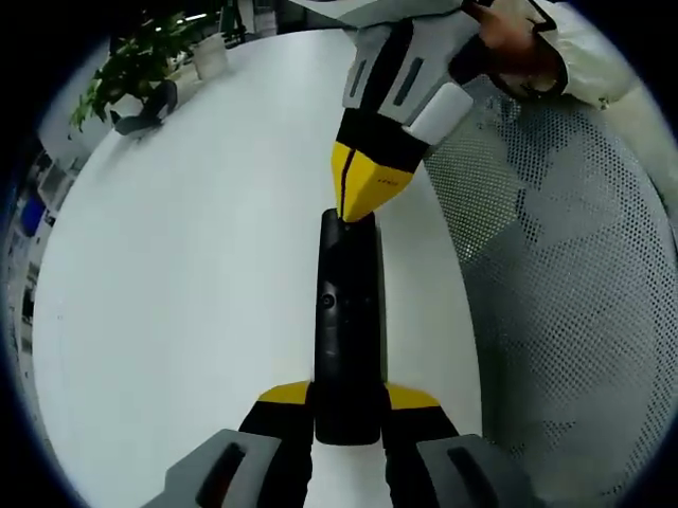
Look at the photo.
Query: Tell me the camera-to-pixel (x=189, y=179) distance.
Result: 7.3 inches
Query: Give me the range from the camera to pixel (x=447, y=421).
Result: 2.5 inches
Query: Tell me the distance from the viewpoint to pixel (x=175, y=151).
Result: 8.1 inches
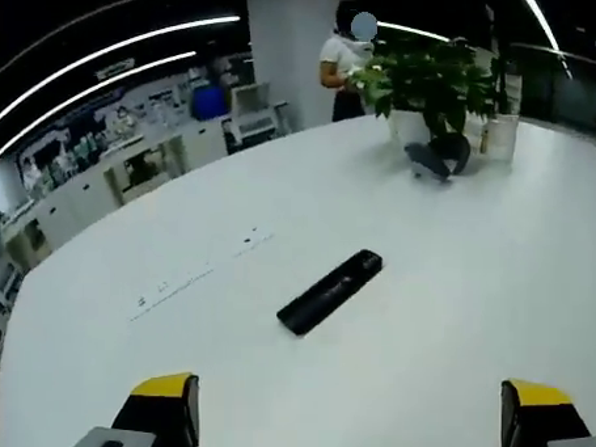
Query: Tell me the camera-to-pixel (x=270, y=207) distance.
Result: 21.2 inches
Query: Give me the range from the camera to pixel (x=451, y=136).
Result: 22.2 inches
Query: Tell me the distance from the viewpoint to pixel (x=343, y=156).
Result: 29.0 inches
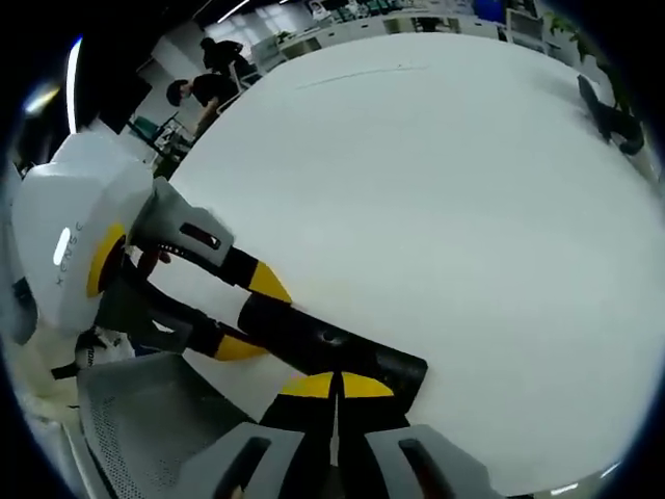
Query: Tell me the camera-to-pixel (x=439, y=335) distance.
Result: 5.0 inches
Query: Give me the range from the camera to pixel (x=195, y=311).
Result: 4.9 inches
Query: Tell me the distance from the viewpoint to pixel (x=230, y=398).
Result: 6.5 inches
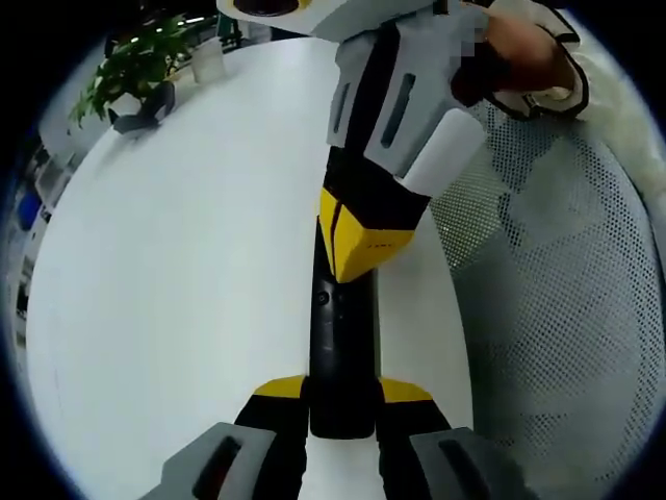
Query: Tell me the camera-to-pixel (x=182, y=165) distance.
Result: 7.7 inches
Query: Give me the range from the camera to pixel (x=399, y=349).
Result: 5.3 inches
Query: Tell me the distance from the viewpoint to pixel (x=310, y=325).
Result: 5.1 inches
